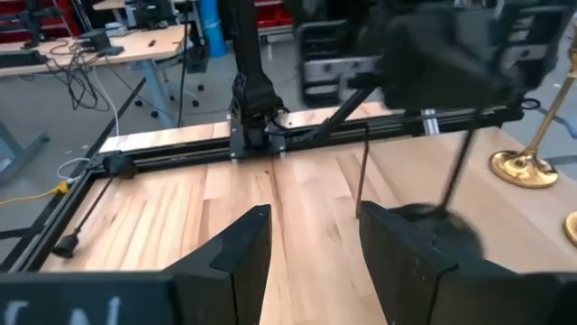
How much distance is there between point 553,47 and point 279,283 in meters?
0.383

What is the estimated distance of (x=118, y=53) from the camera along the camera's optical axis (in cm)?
174.2

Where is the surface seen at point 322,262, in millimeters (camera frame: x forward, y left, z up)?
(435, -47, -145)

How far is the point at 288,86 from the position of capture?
315.0 cm

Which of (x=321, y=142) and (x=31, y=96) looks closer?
(x=321, y=142)

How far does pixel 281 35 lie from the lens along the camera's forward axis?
176.94 inches

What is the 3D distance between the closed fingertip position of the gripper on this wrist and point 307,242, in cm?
37.2

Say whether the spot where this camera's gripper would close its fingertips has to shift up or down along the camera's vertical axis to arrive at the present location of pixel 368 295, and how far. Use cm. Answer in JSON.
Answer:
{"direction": "down", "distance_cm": 15.5}

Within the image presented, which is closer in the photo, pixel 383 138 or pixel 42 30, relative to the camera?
pixel 383 138

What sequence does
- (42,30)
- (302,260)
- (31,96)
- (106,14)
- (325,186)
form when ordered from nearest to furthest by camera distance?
(302,260)
(325,186)
(42,30)
(31,96)
(106,14)

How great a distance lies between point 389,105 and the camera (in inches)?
7.95

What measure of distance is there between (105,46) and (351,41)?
2126mm

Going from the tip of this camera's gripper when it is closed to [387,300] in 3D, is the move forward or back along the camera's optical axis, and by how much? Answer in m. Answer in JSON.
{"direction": "back", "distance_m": 0.026}

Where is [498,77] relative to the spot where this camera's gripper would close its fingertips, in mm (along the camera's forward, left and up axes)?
(29, -89, 61)

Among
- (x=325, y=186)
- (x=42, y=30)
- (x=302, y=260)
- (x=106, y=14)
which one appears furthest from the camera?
(x=106, y=14)

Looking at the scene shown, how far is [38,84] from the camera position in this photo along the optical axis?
374.6cm

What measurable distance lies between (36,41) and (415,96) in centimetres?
272.7

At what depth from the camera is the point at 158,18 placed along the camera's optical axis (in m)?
2.264

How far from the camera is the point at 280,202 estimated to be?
0.542m

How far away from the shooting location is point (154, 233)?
503 millimetres

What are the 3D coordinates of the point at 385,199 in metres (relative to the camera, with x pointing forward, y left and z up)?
(0.529, -0.171, -0.061)

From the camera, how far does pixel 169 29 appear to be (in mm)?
2182

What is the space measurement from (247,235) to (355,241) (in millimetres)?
414

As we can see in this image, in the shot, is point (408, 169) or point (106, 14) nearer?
point (408, 169)

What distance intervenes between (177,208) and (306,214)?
0.798ft

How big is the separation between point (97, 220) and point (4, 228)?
1891 mm

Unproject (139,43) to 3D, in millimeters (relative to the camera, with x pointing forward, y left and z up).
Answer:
(1893, 992, 793)
